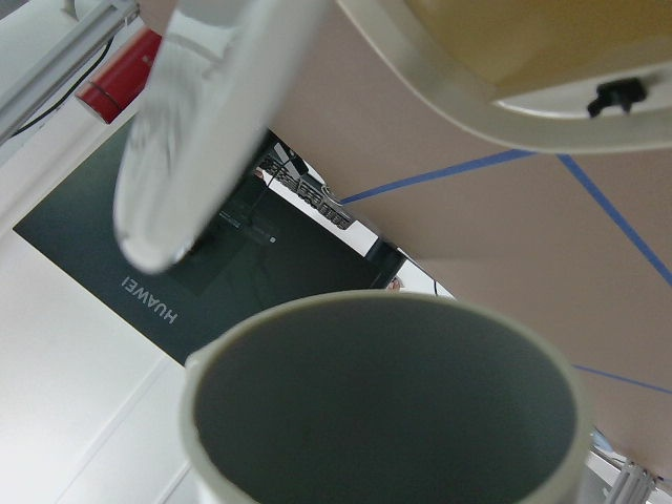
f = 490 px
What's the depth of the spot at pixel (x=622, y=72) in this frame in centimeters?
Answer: ~13.4 centimetres
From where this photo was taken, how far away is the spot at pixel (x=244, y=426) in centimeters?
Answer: ~13.1 centimetres
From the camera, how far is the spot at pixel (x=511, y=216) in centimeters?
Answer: ~48.1 centimetres
